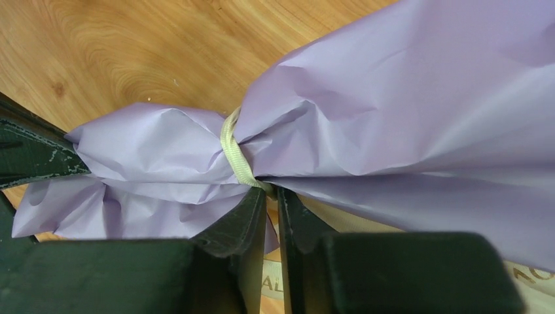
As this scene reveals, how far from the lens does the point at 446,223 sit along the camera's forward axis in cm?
11.5

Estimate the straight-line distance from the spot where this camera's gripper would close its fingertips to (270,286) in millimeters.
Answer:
94

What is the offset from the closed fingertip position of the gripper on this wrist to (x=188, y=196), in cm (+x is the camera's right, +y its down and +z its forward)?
(-4.2, 0.5, 0.6)

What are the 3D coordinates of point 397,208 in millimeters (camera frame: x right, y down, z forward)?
(52, 22, 119)

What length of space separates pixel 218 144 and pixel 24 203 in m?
0.121

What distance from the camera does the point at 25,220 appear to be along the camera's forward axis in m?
0.156

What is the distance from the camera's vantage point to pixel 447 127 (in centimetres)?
9.6

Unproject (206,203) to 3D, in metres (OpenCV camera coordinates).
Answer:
(-0.040, 0.028, 0.164)

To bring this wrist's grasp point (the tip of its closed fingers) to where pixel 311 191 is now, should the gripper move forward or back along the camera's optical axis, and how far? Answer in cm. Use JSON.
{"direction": "back", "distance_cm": 2.5}

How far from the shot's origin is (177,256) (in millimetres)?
33

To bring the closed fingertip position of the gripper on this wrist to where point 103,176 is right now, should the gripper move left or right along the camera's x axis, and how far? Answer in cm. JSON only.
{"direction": "left", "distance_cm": 9.0}

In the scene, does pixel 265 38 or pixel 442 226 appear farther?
pixel 265 38

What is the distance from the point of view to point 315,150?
111 mm

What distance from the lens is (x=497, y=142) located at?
0.094m

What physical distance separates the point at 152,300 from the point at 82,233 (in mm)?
184

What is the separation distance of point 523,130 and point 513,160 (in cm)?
1.2

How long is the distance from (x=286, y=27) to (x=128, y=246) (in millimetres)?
210

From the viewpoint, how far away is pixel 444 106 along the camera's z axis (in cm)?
9.8

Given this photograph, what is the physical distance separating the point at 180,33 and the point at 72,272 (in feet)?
0.790

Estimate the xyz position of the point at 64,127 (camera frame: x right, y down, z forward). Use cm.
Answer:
(-19.6, -2.6, 26.0)

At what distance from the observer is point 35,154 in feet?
0.480

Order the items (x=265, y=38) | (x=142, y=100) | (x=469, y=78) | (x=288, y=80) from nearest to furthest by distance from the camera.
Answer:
1. (x=469, y=78)
2. (x=288, y=80)
3. (x=265, y=38)
4. (x=142, y=100)

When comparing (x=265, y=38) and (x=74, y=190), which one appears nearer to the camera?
(x=74, y=190)

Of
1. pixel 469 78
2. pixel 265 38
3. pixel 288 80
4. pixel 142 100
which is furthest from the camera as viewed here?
pixel 142 100

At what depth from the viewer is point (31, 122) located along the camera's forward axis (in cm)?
14.4

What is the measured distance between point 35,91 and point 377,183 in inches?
12.79

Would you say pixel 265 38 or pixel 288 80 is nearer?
pixel 288 80
